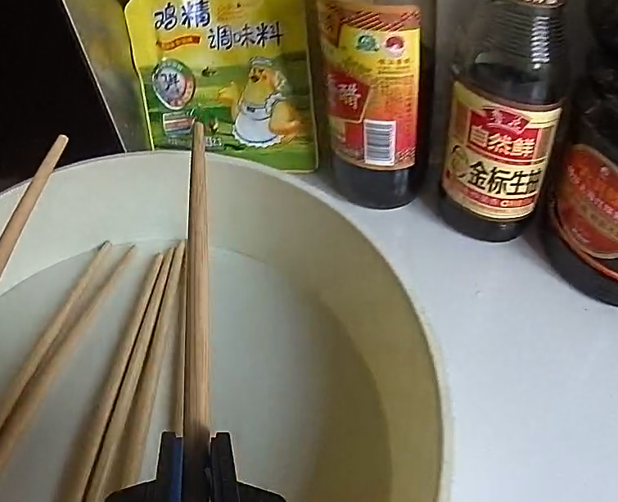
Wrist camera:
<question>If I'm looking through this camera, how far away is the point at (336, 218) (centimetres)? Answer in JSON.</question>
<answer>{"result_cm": 20.9}</answer>
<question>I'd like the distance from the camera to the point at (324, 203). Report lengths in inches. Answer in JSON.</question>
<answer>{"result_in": 8.3}</answer>
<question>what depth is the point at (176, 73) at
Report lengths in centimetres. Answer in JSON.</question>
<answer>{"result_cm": 32.5}</answer>
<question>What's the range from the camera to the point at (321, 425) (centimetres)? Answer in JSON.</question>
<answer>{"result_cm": 20.4}</answer>
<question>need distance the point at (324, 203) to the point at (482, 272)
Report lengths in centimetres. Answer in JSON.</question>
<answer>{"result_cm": 12.8}</answer>
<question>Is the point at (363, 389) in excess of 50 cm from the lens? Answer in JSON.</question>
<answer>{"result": false}</answer>
